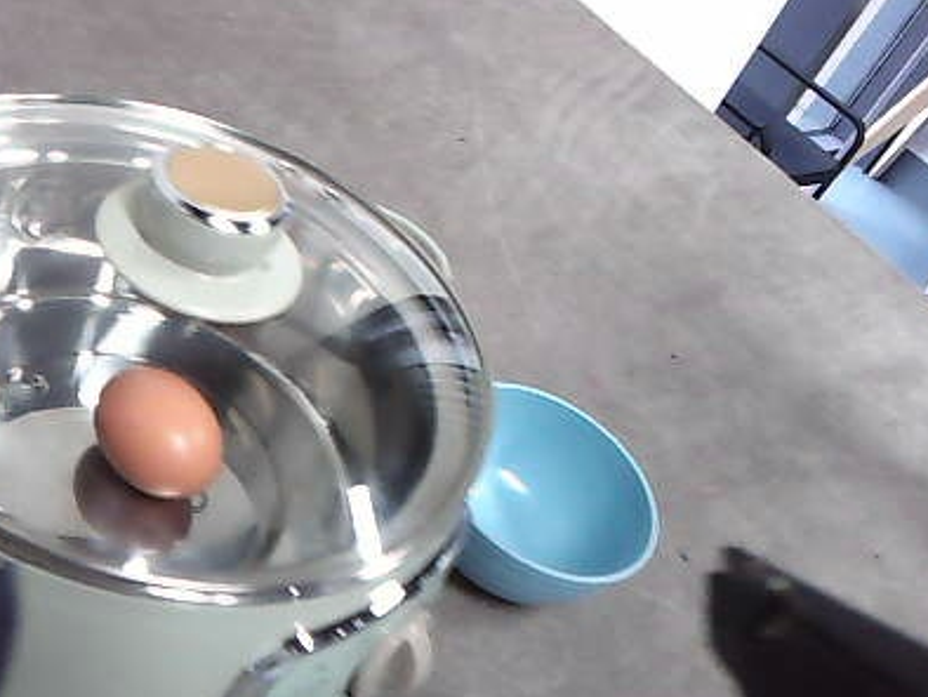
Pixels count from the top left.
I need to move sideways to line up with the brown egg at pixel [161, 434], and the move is 3.1 in to the left.
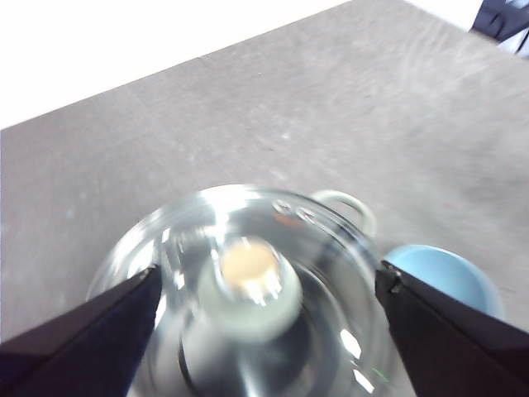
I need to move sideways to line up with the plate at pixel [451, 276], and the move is 7.9 in to the right.
